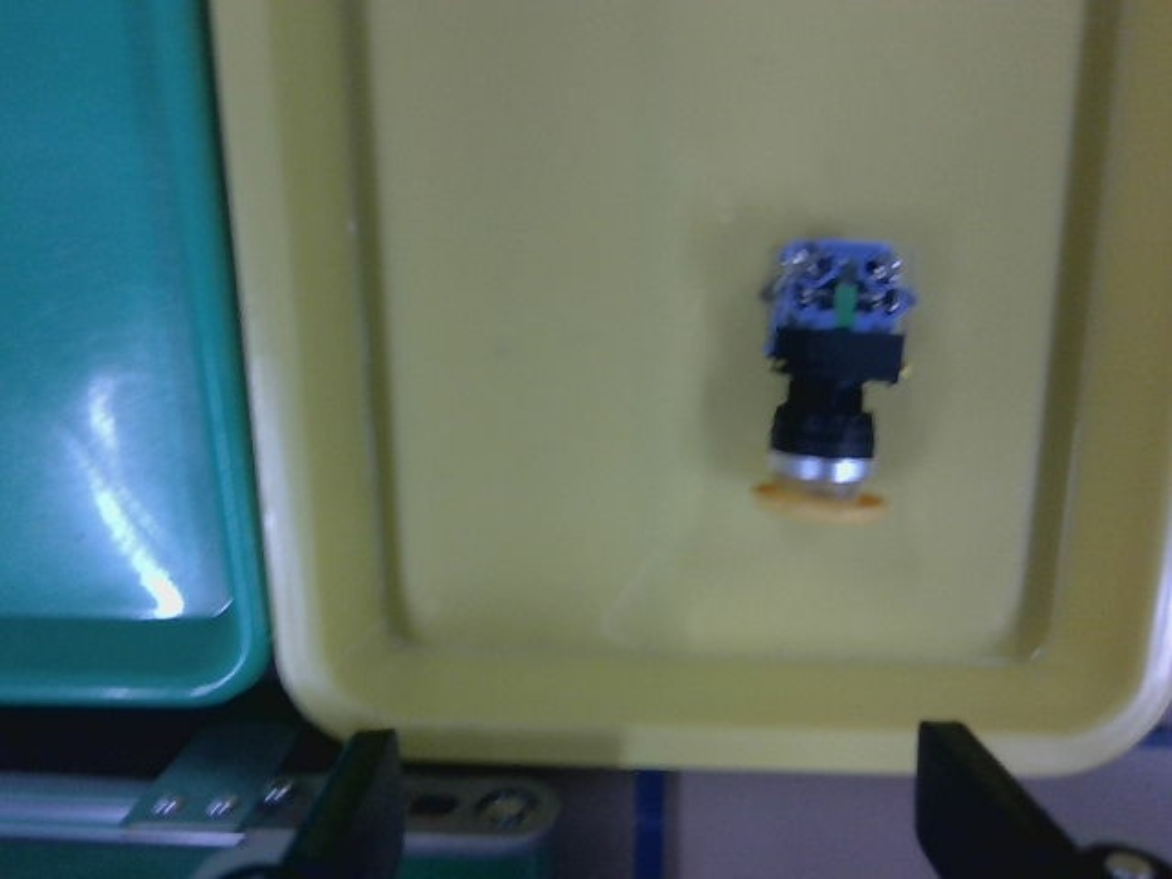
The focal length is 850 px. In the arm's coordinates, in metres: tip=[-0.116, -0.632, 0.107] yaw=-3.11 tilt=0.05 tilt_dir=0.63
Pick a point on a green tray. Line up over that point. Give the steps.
Green tray: at (108, 367)
Spot straight below the gripper: (641, 572)
Gap right in the picture ≈ -0.164 m
Gap up in the picture ≈ 0.069 m
Picture right, in the arm's axes = (cos(yaw), sin(yaw)) = (cos(-3.11), sin(-3.11)) = (-1.000, -0.032)
Picture up, in the arm's axes = (-sin(yaw), cos(yaw)) = (0.032, -1.000)
Move = gap right × picture right + gap up × picture up = -0.164 × (-1.000, -0.032) + 0.069 × (0.032, -1.000) = (0.166, -0.064) m
New position = tip + move = (-0.116, -0.632) + (0.166, -0.064) = (0.050, -0.696) m
Length of the move = √(0.166² + (-0.064)²) = 0.178 m
Lined up before moving (within 0.02 m)? 0.178 ≥ 0.02, so no
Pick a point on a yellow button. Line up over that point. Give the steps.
Yellow button: at (835, 374)
Spot straight below the gripper: (641, 572)
Gap right in the picture ≈ 0.052 m
Gap up in the picture ≈ 0.063 m
Picture right, in the arm's axes = (cos(yaw), sin(yaw)) = (cos(-3.11), sin(-3.11)) = (-1.000, -0.032)
Picture up, in the arm's axes = (-sin(yaw), cos(yaw)) = (0.032, -1.000)
Move = gap right × picture right + gap up × picture up = 0.052 × (-1.000, -0.032) + 0.063 × (0.032, -1.000) = (-0.050, -0.065) m
New position = tip + move = (-0.116, -0.632) + (-0.050, -0.065) = (-0.166, -0.697) m
Length of the move = √((-0.050)² + (-0.065)²) = 0.082 m
Lined up before moving (within 0.02 m)? 0.082 ≥ 0.02, so no
